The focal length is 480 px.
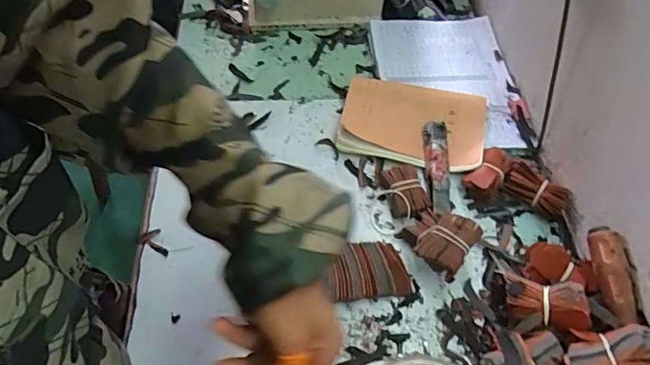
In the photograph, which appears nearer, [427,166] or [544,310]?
[544,310]

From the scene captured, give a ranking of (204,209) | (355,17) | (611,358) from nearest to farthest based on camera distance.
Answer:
(204,209) < (611,358) < (355,17)

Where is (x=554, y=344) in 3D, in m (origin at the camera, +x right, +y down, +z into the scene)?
(0.233, 0.164, 0.483)

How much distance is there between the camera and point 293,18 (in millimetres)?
816

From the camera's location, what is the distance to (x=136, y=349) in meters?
0.52

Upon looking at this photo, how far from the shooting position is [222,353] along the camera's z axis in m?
0.52

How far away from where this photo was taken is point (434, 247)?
53.9cm

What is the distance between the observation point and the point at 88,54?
325 millimetres

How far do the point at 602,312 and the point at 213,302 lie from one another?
0.42 m

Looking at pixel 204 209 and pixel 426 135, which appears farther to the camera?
pixel 426 135

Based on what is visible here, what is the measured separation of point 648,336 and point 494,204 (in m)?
0.23

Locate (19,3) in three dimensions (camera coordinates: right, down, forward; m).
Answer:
(-0.163, -0.096, 0.256)

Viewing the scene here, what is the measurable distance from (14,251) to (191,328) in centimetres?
28.7

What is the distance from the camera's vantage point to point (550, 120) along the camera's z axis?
2.168 ft

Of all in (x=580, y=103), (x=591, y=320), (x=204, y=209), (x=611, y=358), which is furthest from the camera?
(x=580, y=103)

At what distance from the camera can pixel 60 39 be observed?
318 millimetres

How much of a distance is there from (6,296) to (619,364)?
19.51 inches

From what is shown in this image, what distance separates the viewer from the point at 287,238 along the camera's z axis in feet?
1.03

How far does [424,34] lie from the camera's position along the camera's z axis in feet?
2.68

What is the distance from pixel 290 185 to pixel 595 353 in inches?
13.57

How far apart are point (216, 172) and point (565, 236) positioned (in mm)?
484

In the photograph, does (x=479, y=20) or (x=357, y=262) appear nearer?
(x=357, y=262)

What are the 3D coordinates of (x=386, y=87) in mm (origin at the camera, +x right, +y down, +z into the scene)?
(92, -142, 714)
